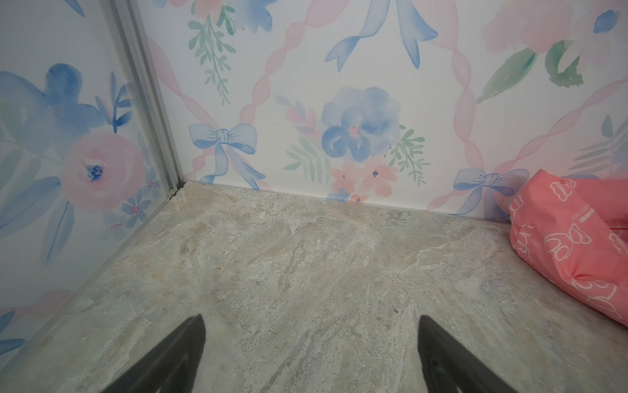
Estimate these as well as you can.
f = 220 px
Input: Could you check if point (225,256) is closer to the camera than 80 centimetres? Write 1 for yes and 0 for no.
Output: 1
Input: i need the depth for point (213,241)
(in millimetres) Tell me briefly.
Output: From the lens, point (213,241) is about 366 millimetres away.
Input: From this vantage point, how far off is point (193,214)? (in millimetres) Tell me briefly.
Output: Looking through the camera, point (193,214) is about 411 millimetres away.
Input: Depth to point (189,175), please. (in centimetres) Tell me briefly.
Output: Point (189,175) has a depth from the camera of 51.5 centimetres.
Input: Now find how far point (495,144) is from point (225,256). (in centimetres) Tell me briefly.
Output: The distance from point (225,256) to point (495,144) is 53.2 centimetres.
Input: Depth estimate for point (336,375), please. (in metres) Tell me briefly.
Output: The depth of point (336,375) is 0.240 metres.
